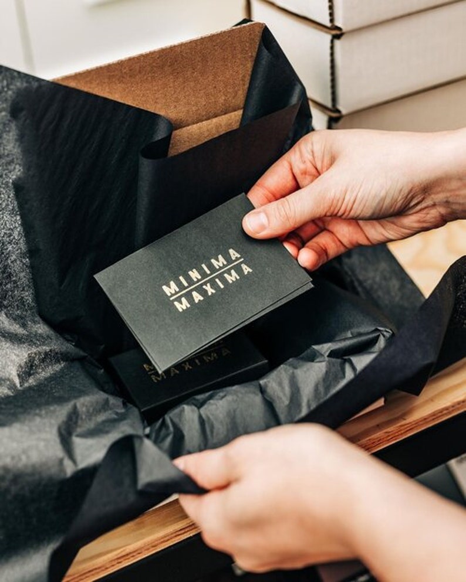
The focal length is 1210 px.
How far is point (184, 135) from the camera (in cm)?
78.2
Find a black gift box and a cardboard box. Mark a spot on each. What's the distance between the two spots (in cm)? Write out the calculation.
Black gift box: pixel (186, 374), depth ≈ 77.3 cm
Cardboard box: pixel (182, 82), depth ≈ 76.8 cm
Difference across the image ≈ 18.6 cm
Depth difference = 77.3 - 76.8 = 0.5 cm
Total distance = sqrt(difference across the image^2 + depth difference^2) = sqrt(18.6^2 + 0.5^2) = 18.6 cm
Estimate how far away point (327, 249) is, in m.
0.845
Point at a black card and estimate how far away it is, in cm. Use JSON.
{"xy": [201, 283], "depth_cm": 75.2}
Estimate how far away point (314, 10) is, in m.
0.863
